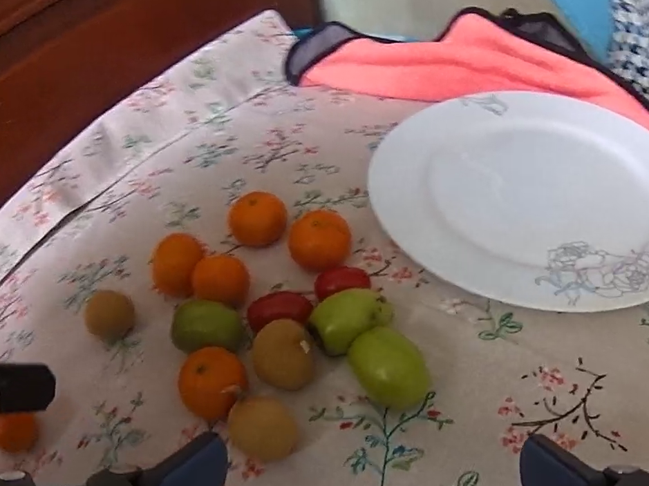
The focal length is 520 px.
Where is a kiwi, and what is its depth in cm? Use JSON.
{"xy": [262, 429], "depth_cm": 19.6}
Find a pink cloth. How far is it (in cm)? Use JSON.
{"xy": [477, 59], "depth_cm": 35.3}
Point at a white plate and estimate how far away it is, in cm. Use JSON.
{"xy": [531, 199], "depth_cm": 28.3}
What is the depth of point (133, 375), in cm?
24.2
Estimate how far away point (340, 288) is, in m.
0.242
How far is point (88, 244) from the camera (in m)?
0.310
